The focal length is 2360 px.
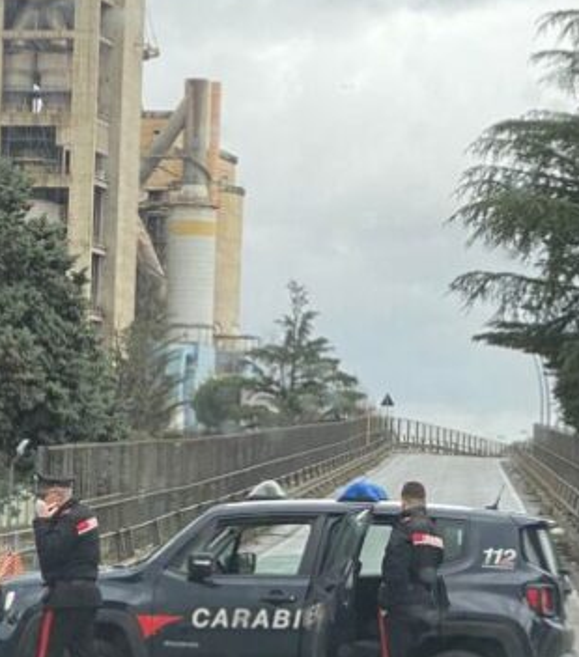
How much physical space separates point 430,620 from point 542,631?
842 millimetres

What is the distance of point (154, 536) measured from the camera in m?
45.2

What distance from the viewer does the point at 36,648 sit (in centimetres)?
1600

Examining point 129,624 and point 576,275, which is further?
point 576,275

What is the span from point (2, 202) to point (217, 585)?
178ft

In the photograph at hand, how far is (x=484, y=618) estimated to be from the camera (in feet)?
51.4

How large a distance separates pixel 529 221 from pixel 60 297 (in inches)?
921

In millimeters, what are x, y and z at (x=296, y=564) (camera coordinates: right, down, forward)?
(45, 1620, 16168)

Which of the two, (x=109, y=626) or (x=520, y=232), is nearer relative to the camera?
(x=109, y=626)

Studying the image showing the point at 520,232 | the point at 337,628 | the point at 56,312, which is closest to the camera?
the point at 337,628

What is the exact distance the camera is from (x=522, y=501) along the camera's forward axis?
77337 mm

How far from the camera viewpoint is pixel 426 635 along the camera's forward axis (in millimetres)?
15689

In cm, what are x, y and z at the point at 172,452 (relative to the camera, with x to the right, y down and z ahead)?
(-236, 251, 4783)

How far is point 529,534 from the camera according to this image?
16.4 m

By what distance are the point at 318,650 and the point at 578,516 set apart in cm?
4658

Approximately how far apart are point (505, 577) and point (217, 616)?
1.97m

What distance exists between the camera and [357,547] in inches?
633

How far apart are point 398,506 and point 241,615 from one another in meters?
1.29

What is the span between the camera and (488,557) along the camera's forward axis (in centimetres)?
1606

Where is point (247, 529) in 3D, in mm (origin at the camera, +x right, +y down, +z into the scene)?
(-291, 1394, 16390)

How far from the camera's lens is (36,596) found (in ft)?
53.4

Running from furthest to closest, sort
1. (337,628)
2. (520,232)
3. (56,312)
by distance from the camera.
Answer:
(56,312) → (520,232) → (337,628)

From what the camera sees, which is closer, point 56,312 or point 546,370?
point 546,370
